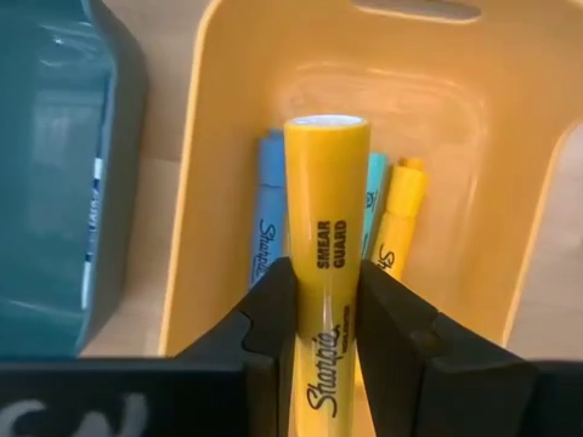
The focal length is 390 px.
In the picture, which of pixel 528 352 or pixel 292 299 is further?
pixel 528 352

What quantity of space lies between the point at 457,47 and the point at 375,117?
5.1cm

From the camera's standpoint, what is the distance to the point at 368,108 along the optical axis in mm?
204

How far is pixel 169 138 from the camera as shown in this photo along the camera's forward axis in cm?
22.0

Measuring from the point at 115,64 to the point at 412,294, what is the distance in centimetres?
15.4

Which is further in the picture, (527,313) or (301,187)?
(527,313)

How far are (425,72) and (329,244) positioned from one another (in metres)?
0.145

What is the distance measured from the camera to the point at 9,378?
0.107 ft

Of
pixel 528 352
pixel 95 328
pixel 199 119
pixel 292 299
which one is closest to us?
pixel 292 299

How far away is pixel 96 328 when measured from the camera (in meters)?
0.196

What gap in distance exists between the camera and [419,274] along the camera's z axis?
211 mm

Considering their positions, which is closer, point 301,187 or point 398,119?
point 301,187

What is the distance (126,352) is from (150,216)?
0.087 metres

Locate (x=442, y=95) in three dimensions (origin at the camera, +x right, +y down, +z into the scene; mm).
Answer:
(76, -62, 198)

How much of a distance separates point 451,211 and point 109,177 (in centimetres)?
17.0

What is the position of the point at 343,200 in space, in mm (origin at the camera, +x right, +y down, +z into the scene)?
(11, -4, 83)

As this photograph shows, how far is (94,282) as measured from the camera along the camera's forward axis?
183 millimetres

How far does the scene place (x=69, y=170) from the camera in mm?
224

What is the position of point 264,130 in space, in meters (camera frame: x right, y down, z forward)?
(-0.015, -0.046, 0.206)

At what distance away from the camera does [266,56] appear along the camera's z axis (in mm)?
180

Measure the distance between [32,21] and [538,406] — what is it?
0.893ft

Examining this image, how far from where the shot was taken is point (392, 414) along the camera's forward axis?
0.247ft

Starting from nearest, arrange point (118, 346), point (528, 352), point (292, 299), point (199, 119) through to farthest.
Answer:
1. point (292, 299)
2. point (199, 119)
3. point (528, 352)
4. point (118, 346)
